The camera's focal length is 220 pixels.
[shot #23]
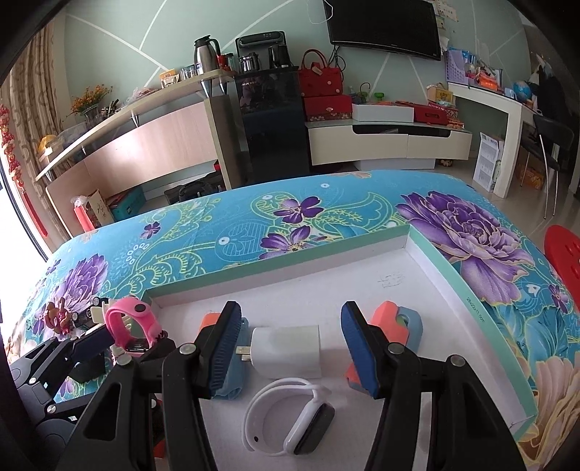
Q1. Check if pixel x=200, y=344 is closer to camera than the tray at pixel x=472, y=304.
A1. yes

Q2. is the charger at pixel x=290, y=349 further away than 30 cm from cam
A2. no

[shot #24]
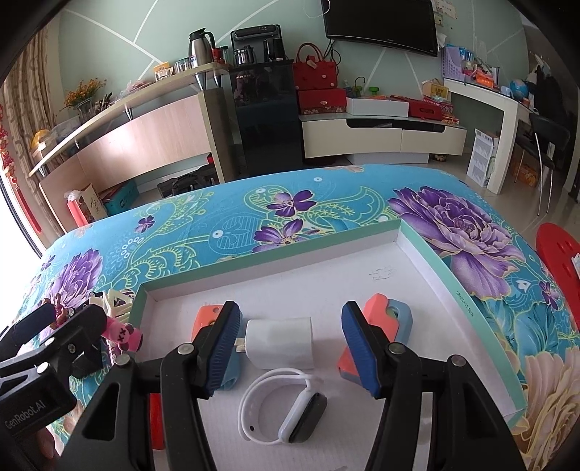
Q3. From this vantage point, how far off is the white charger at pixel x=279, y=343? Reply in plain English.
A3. The white charger at pixel x=279, y=343 sits about 12.7 cm away.

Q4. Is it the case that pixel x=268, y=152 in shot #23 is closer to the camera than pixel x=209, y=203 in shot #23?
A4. no

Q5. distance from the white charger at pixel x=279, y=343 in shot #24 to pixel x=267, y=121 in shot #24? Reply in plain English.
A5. The distance is about 116.6 cm.

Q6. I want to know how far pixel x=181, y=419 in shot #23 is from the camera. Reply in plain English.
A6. 4.2 cm, roughly.

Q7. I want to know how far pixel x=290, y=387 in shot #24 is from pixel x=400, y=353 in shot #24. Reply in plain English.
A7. Close to 10.2 cm.

